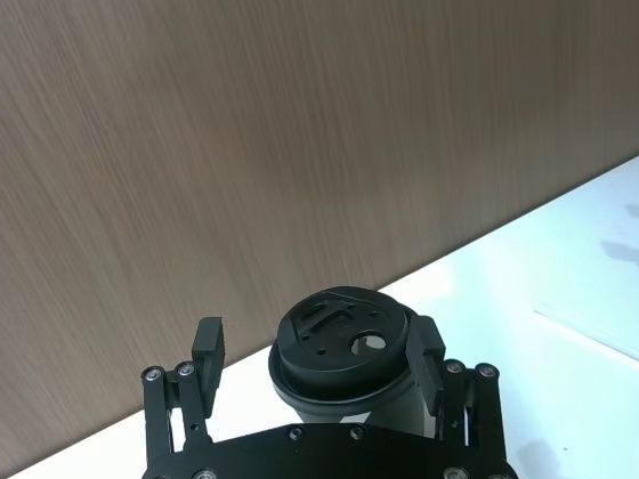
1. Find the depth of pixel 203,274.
381 millimeters.
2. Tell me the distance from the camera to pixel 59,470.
349 millimeters.
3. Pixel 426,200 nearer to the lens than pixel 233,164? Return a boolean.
False
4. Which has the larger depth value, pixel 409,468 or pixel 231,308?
Pixel 231,308.
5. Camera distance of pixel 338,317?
257 millimeters.
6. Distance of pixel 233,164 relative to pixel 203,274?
97 millimeters.
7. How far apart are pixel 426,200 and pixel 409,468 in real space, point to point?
377 millimeters.
